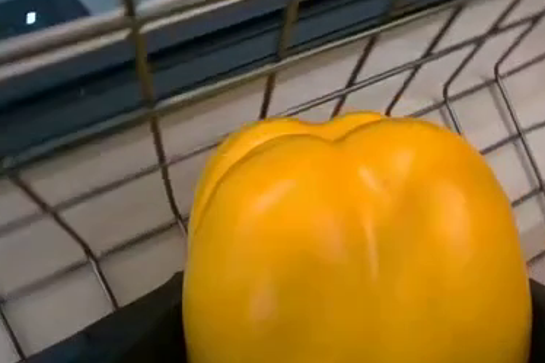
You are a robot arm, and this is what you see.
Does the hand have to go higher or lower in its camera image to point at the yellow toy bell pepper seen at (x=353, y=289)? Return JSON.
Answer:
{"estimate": "up"}
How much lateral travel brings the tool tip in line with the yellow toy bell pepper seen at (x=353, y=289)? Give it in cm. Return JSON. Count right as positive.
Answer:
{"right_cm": -0.3}
